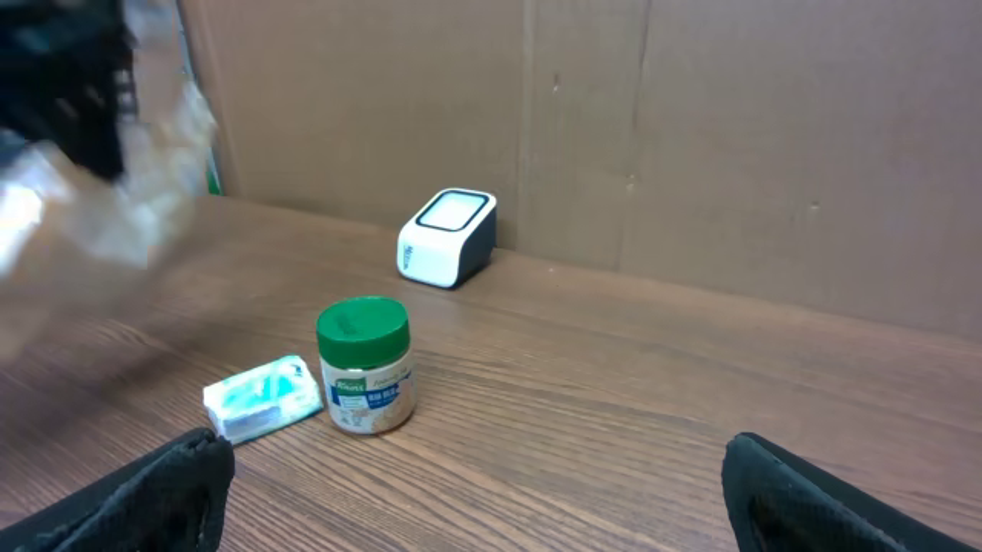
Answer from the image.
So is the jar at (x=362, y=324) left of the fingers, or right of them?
left
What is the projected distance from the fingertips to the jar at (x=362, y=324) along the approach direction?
about 0.235 metres
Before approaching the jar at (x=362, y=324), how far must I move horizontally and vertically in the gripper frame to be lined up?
left 0.090 metres and down 0.109 metres
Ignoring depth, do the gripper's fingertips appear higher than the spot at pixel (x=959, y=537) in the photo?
yes
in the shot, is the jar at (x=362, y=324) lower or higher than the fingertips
higher
